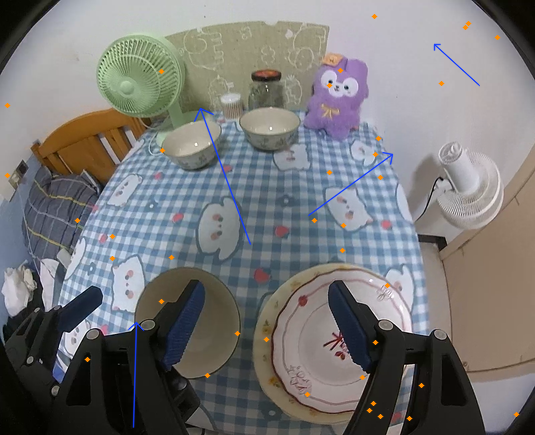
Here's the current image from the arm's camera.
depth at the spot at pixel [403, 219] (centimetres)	33
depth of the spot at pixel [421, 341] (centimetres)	6
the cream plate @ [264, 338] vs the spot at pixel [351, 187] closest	cream plate @ [264, 338]
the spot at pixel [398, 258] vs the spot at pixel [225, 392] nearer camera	spot at pixel [225, 392]
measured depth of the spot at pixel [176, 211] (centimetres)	35
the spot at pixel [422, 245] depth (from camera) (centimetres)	108
